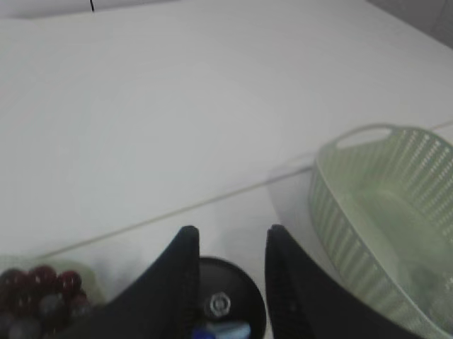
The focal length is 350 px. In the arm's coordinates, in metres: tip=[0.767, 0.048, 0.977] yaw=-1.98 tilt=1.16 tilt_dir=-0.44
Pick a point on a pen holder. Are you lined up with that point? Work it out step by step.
Pen holder: at (244, 286)
Spot straight below the gripper: below the picture
Error right in the picture ≈ 0.017 m
Error up in the picture ≈ 0.043 m
Picture right, in the arm's axes = (cos(yaw), sin(yaw)) = (cos(-1.98), sin(-1.98)) = (-0.398, -0.917)
Picture up, in the arm's axes = (-sin(yaw), cos(yaw)) = (0.917, -0.398)
Move = error right × picture right + error up × picture up = 0.017 × (-0.398, -0.917) + 0.043 × (0.917, -0.398) = (0.033, -0.033) m
Target = tip + move = (0.767, 0.048) + (0.033, -0.033) = (0.800, 0.015) m
Distance to move = √(0.033² + (-0.033)²) = 0.047 m
Lined up (within 0.02 m)? 0.047 ≥ 0.02, so no
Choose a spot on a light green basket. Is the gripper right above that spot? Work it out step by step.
Light green basket: at (340, 212)
Spot straight below the gripper: below the picture
Error right in the picture ≈ 0.102 m
Error up in the picture ≈ 0.115 m
Picture right, in the arm's axes = (cos(yaw), sin(yaw)) = (cos(-1.98), sin(-1.98)) = (-0.398, -0.917)
Picture up, in the arm's axes = (-sin(yaw), cos(yaw)) = (0.917, -0.398)
Move = error right × picture right + error up × picture up = 0.102 × (-0.398, -0.917) + 0.115 × (0.917, -0.398) = (0.065, -0.139) m
Target = tip + move = (0.767, 0.048) + (0.065, -0.139) = (0.832, -0.091) m
Distance to move = √(0.065² + (-0.139)²) = 0.153 m
Lined up (within 0.02 m)? 0.153 ≥ 0.02, so no
